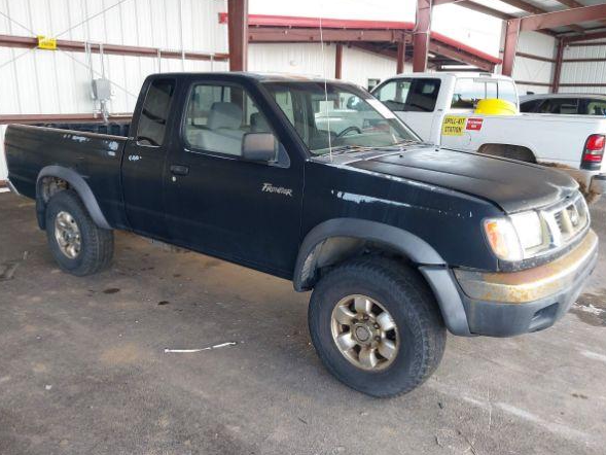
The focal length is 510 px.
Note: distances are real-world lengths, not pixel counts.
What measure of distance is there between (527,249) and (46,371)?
9.77 feet

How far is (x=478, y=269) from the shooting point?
2.54 m

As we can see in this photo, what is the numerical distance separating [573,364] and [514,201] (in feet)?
5.06

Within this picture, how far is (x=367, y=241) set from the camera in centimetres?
301

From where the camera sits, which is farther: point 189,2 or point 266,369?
point 189,2

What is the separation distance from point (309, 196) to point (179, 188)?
1.17 meters

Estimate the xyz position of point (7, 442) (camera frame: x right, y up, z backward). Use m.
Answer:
(-1.50, -1.09, -2.60)

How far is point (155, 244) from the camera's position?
4341 mm

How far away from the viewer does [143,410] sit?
9.45 feet

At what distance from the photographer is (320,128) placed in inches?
136

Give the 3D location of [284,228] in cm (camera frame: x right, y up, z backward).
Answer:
(-12, 0, -325)

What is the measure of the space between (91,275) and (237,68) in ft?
25.9

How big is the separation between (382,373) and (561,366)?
4.56ft

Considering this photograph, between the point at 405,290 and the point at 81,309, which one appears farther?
the point at 81,309

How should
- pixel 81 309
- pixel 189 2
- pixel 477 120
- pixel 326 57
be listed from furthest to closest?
pixel 326 57, pixel 189 2, pixel 477 120, pixel 81 309

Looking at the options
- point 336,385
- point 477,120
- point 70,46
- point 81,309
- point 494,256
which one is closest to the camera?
point 494,256

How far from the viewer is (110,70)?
10.3 m

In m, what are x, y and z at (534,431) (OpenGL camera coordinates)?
(1.26, -1.11, -2.76)

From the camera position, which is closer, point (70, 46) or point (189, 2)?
point (70, 46)

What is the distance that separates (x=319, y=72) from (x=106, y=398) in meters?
18.4

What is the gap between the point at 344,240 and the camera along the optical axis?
3.16 m

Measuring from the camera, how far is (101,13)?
32.5 feet

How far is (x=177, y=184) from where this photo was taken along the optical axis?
378cm
